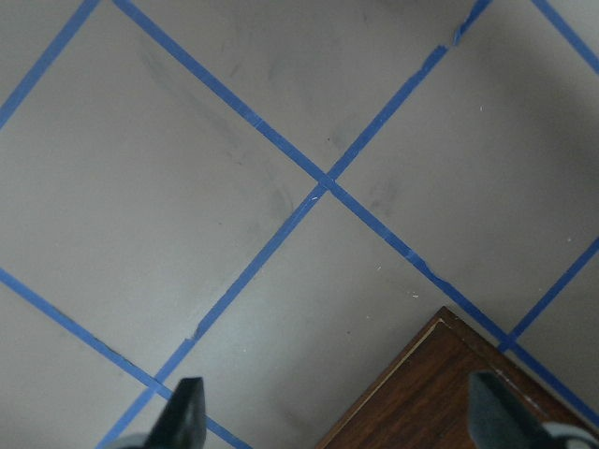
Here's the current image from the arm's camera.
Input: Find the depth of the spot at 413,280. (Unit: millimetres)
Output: The depth is 403 millimetres.
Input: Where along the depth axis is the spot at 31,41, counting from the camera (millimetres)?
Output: It's about 342 millimetres away.
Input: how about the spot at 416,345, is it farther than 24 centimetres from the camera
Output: yep
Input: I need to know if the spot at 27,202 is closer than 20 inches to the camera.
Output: yep
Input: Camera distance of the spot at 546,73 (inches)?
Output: Roughly 15.0 inches from the viewpoint.
